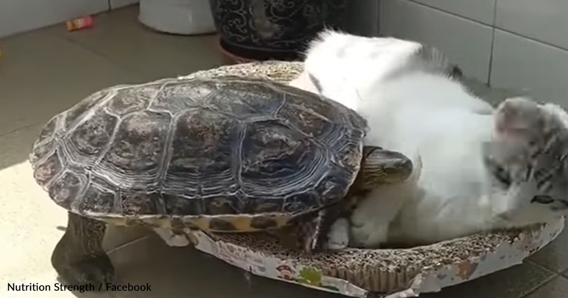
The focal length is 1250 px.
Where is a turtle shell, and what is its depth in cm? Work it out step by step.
Location: (199, 153)
Edge pixels: (31, 158), (361, 149)
Size in the image = √((361 − 31)² + (158 − 149)²) = 330 px
Real size ≈ 24.0 cm
Distance from the camera = focal length × real size ÷ size in the image = 1250 × 24.0 ÷ 330 = 90.9 cm
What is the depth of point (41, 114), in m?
1.242
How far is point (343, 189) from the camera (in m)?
0.888
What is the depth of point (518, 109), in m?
0.876
